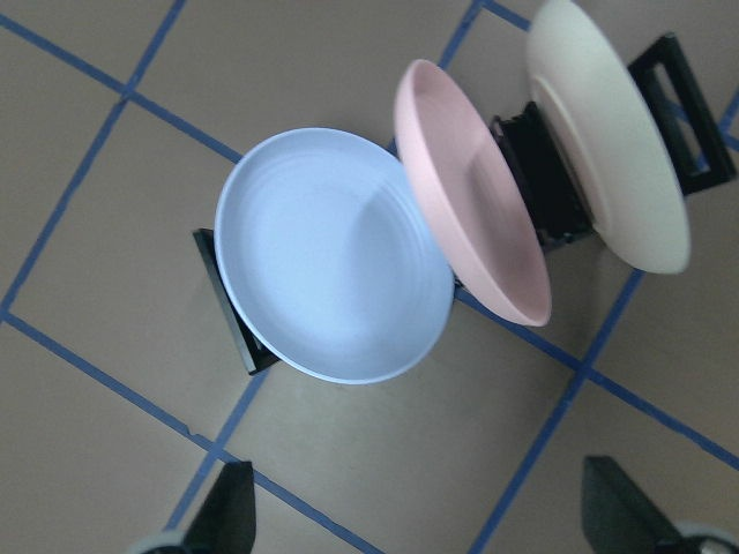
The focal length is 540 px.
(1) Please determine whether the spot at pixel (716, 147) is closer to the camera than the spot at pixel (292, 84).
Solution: Yes.
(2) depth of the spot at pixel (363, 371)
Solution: ~16.0 inches.
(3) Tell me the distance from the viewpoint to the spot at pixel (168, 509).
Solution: ~18.6 inches.
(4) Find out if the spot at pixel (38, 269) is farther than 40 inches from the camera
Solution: No.
